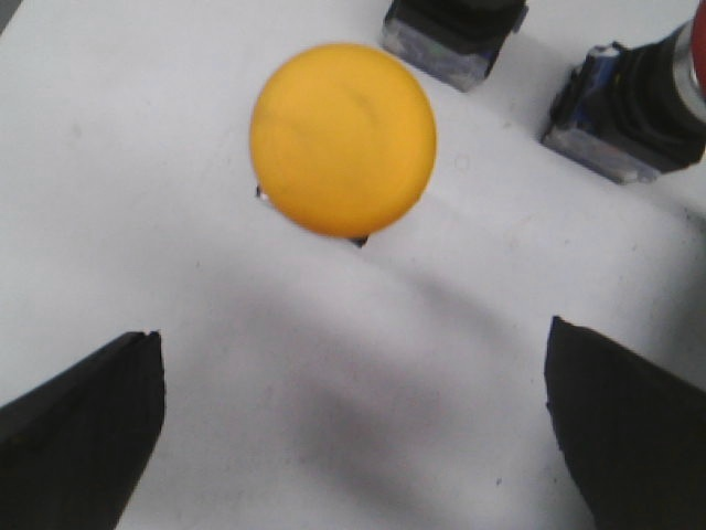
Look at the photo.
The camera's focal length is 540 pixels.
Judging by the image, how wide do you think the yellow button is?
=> 0.037 m.
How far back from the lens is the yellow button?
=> 0.107 m.
